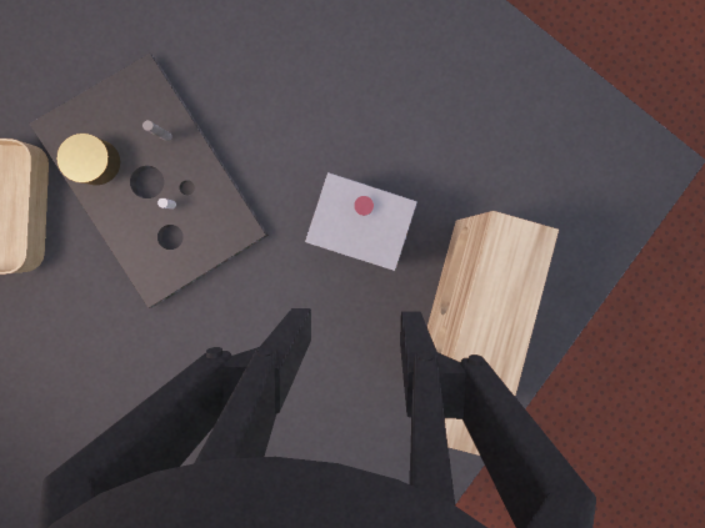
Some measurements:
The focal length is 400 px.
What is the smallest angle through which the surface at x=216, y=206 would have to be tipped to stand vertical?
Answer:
90°.
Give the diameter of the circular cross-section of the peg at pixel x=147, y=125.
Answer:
0.4 inches.
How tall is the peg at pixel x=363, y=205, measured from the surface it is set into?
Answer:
0.3 inches.
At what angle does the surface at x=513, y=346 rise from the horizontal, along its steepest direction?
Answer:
0°.
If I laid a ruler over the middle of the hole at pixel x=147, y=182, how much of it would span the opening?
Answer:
1.3 inches.
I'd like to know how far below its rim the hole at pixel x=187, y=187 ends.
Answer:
0.2 inches.
